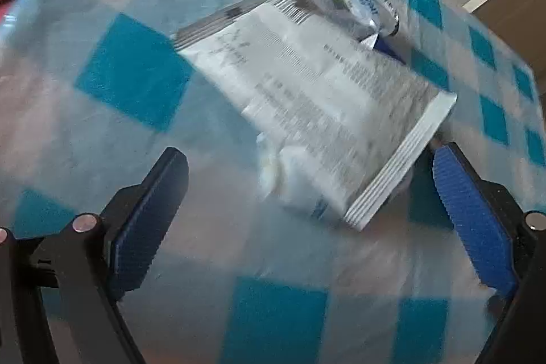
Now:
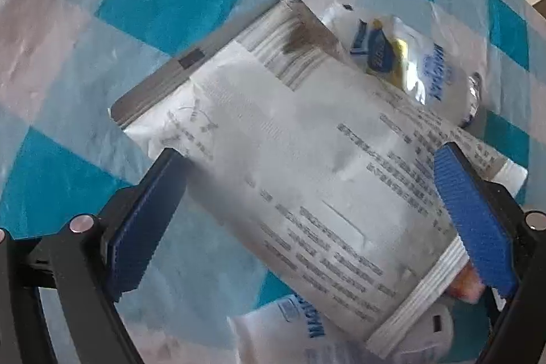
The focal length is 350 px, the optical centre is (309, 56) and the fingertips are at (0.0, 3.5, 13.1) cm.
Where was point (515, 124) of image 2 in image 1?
[434, 61]
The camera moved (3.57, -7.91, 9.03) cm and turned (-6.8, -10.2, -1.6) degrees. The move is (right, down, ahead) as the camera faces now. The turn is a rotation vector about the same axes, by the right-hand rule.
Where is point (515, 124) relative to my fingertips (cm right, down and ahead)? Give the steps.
Same point in image 1: (434, 61)
Lens distortion: too large to triangulate
Estimated depth ≈ 22.0 cm
Right of the camera ≈ 15.0 cm
Down from the camera ≈ 4.9 cm
From the fingertips = (right, down, depth) − fingertips = (15.0, 4.9, 22.0) − (0.0, 3.5, 13.1) = (15.0, 1.4, 8.9) cm
Between the fingers? no
